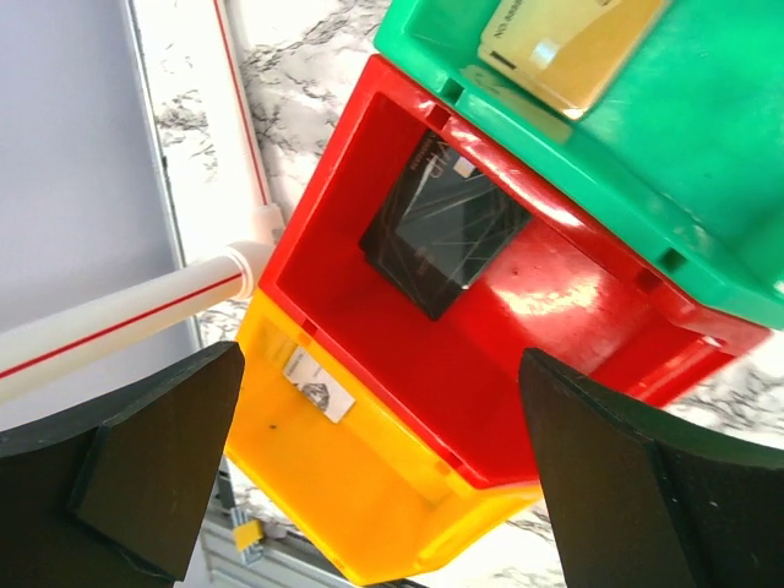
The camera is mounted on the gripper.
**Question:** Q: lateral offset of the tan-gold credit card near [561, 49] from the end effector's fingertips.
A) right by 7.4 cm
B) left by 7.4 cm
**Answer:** A

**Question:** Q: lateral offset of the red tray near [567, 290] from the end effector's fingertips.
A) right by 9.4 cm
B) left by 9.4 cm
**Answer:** A

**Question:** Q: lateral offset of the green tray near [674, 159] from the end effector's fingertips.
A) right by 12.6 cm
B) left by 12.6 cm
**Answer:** A

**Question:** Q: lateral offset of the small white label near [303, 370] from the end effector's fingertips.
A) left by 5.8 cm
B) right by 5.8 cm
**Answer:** A

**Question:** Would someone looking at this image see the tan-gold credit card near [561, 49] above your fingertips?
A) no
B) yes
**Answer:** B

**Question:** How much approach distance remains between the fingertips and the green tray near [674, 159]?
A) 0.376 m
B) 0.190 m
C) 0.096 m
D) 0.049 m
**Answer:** C

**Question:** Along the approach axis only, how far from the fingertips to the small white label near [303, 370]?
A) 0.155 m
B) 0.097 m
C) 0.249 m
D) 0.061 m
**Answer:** B

